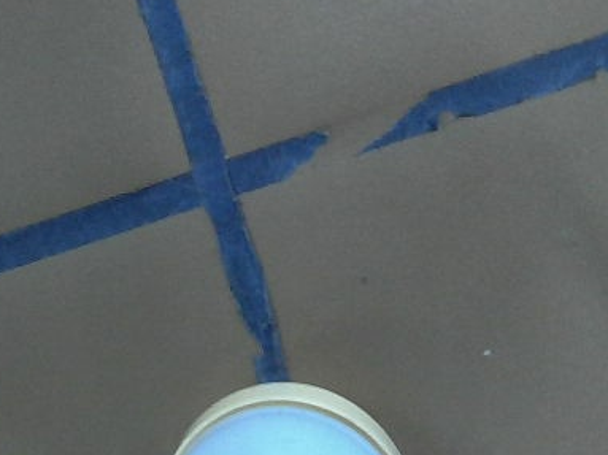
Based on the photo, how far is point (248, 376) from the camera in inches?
7.68

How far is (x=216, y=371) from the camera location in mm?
195

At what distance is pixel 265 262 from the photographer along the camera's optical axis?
0.637ft

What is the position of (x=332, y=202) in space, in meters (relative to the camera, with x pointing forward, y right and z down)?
(0.193, 0.007, -0.007)

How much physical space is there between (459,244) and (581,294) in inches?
1.24

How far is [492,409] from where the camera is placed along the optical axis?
19.2cm

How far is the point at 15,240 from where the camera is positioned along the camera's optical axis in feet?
0.65

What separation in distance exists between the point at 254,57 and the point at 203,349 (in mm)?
79

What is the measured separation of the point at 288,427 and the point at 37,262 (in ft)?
0.28

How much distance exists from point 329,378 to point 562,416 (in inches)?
2.28

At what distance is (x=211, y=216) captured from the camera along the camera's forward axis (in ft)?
0.64

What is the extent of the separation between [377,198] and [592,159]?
54 millimetres

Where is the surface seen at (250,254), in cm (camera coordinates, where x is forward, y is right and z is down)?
(19.4, -1.4, 0.7)

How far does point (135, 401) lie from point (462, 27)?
0.429 ft

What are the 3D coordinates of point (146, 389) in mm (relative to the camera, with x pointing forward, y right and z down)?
(196, -42, 44)

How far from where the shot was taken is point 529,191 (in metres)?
0.19

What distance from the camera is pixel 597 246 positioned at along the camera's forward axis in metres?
0.19

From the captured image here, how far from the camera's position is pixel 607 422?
191 mm
